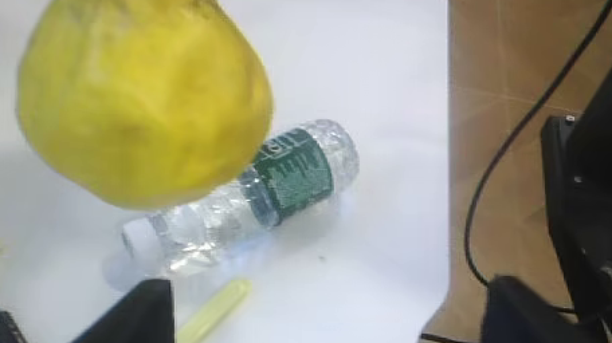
Measuring each object's horizontal distance from the right edge of the image, which is closer, the black pen @ x=4, y=332 or the yellow pear @ x=145, y=95?
The yellow pear.

If you crop this photo from the top edge downward, is the yellow pear @ x=145, y=95 the last of the two to be cut away, compared with the black pen @ x=4, y=332?
No.

Shove the black pen @ x=4, y=332 away from the yellow pear @ x=145, y=95: does it go left or right in this picture?
Left.

After a quarter turn clockwise of the image, which of the black pen @ x=4, y=332 or the yellow pear @ x=145, y=95 lies closer to the right edge?
The yellow pear.

